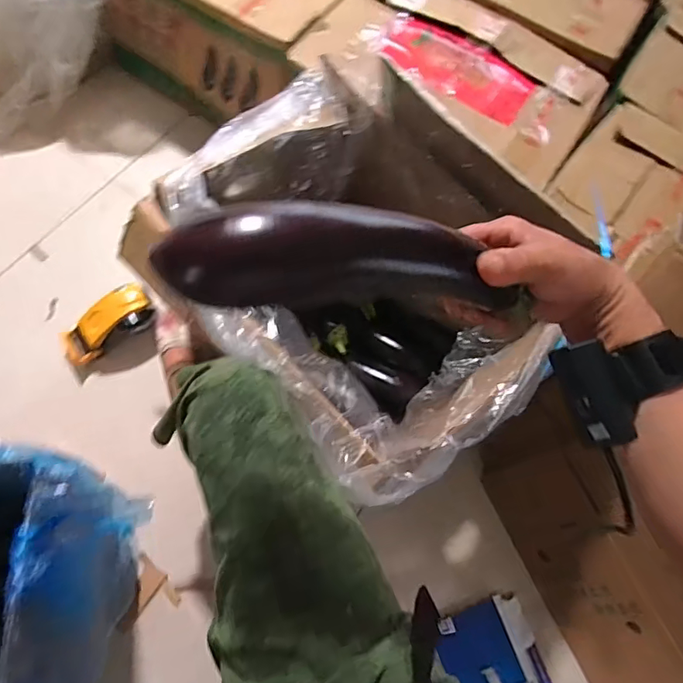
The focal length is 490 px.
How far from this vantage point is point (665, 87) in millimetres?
925

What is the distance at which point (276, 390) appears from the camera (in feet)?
1.489

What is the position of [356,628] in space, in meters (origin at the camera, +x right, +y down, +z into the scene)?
(0.011, 0.227, 0.391)

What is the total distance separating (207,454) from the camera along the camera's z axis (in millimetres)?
412

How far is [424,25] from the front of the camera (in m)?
0.893

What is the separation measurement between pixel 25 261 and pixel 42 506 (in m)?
0.737

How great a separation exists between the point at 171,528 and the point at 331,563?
505 mm

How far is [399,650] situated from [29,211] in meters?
1.059

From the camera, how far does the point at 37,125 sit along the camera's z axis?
1073mm

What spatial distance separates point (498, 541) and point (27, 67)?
1.343 meters

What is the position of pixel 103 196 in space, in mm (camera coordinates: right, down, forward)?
(-519, -315, 1025)

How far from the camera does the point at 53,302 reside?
0.939 meters

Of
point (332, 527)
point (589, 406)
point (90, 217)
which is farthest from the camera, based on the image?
point (90, 217)

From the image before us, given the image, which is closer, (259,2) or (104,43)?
(259,2)

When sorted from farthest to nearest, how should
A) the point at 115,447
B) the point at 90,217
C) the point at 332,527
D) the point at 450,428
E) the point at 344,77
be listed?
the point at 90,217, the point at 115,447, the point at 344,77, the point at 450,428, the point at 332,527

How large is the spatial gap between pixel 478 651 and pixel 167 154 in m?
1.121

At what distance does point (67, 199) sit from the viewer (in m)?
1.010

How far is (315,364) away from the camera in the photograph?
1.934 feet

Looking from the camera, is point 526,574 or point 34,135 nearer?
point 526,574

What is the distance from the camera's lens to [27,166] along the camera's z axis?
99.7 cm

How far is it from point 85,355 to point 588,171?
90.8cm

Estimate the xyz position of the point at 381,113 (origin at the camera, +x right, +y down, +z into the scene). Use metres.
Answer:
(0.052, -0.307, 0.657)

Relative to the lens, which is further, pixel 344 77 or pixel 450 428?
pixel 344 77
